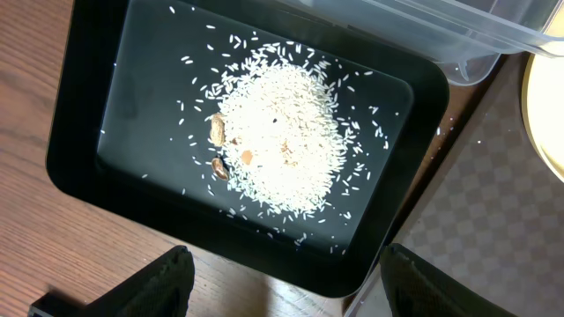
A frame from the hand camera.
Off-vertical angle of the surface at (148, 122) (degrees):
89
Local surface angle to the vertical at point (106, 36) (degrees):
17
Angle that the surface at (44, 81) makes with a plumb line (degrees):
90
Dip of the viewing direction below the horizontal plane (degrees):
77
